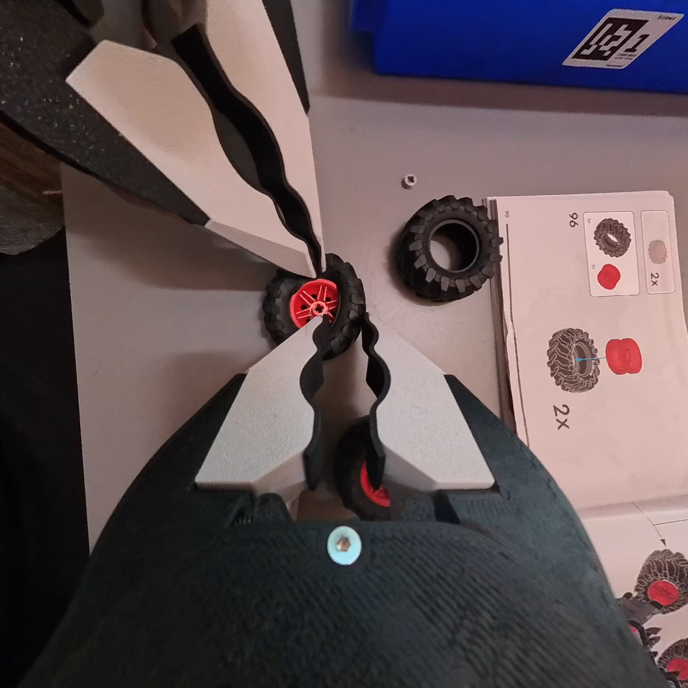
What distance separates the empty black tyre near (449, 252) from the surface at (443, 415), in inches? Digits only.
5.2
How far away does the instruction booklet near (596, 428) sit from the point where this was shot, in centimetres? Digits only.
17.7
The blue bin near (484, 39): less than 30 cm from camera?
Yes.
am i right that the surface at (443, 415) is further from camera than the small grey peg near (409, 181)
No.
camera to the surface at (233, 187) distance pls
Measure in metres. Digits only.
0.098
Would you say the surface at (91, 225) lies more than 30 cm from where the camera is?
No.
